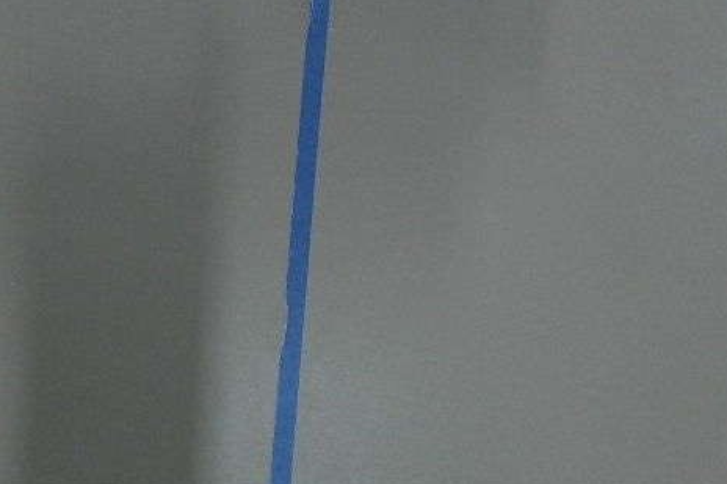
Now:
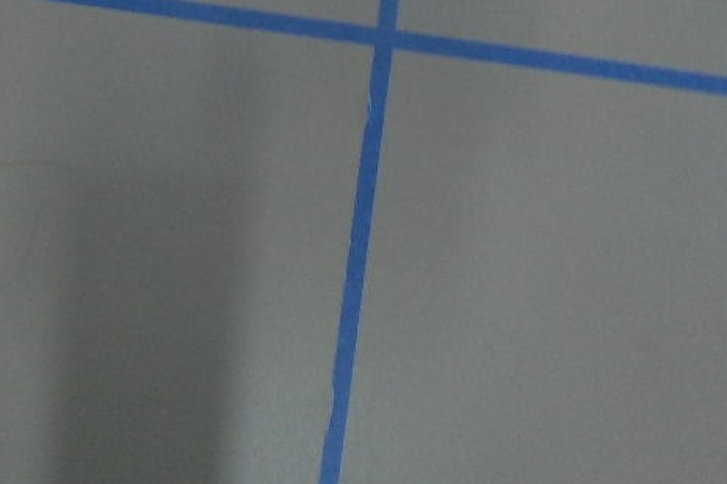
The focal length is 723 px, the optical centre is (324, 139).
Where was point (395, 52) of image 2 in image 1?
out of view
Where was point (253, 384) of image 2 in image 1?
[203, 303]
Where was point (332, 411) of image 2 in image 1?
[287, 327]
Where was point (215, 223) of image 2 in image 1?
[155, 138]
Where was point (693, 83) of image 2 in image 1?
out of view
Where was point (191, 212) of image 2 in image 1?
[130, 127]
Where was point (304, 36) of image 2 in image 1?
out of view
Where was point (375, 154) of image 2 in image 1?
[320, 57]
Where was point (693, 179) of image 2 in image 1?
[666, 67]
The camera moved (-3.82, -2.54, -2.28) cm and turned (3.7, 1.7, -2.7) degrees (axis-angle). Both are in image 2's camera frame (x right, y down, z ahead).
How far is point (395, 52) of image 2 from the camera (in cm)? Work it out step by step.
In image 1: out of view, so can't triangulate
Depth by eye ≈ 38.6 cm
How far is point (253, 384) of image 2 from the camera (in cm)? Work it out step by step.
In image 1: (203, 303)
Lens distortion: small
With the camera's turn undone = (203, 303) rotated by (-3.7, -1.7, 2.7) degrees = (170, 347)
Disparity in x = 170 - 253 = -83 px
Pixels from centre = 170 - 324 = -154 px
Depth = (focal length · move right - pixels from centre · move ahead) / disparity = (723 · (-3.82) - (-154) · (-2.28)) / (-83) = (-2761.86 - 351.12) / (-83) = -3112.98 / (-83) = 37.5 cm
